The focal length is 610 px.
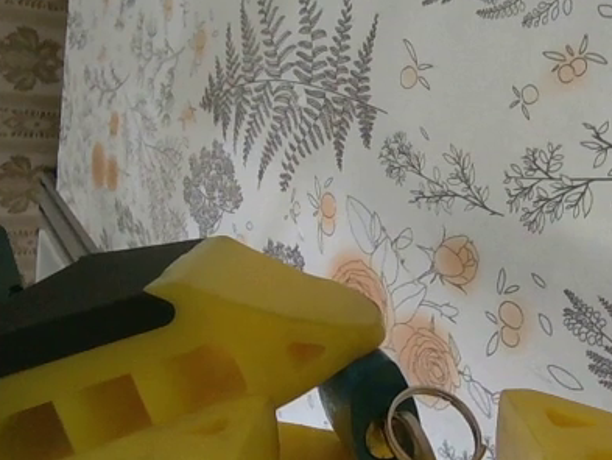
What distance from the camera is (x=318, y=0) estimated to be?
0.249 meters

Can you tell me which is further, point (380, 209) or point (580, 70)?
point (380, 209)

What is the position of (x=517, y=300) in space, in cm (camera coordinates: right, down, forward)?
(6.2, 2.0, 17.3)

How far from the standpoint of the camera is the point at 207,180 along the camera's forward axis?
1.142 ft

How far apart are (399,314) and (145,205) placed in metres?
0.266

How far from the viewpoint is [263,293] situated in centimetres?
9.9

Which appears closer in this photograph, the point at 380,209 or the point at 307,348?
the point at 307,348

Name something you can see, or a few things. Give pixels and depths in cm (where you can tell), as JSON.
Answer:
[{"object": "thin metal ring", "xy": [422, 437]}, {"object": "key", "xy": [365, 429], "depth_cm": 9.6}]

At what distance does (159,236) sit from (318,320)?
1.093 ft

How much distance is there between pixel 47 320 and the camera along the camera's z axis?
0.088m

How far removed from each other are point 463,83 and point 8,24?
61.6cm

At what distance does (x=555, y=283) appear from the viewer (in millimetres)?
161

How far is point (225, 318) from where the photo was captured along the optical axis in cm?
9.3

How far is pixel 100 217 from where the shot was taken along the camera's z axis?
1.742 feet

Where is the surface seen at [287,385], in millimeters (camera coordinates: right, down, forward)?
(-3, 24, 97)

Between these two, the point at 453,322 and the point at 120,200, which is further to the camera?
the point at 120,200

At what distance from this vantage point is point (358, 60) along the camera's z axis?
22.9 centimetres

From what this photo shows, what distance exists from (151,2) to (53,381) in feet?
1.231
